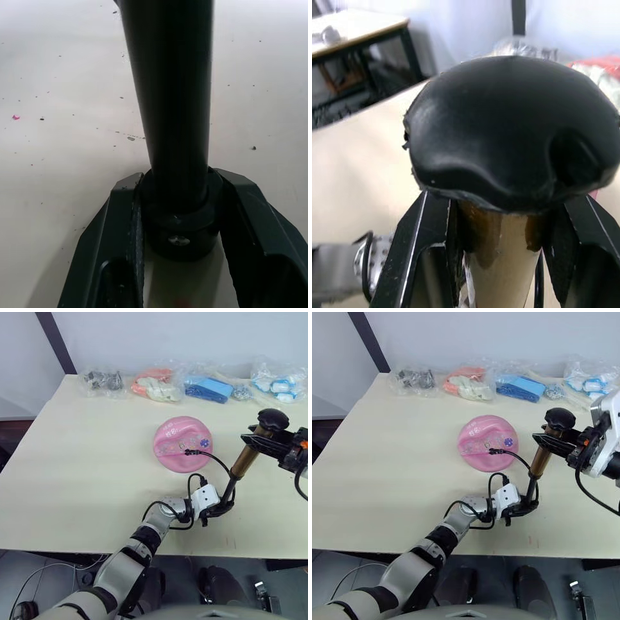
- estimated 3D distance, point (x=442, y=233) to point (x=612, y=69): 67 centimetres
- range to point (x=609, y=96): 52 centimetres
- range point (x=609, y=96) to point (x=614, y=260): 56 centimetres
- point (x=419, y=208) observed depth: 7 centimetres
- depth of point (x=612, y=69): 58 centimetres
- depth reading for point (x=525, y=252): 7 centimetres
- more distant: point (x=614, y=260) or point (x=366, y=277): point (x=366, y=277)
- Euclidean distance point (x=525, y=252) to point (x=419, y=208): 3 centimetres
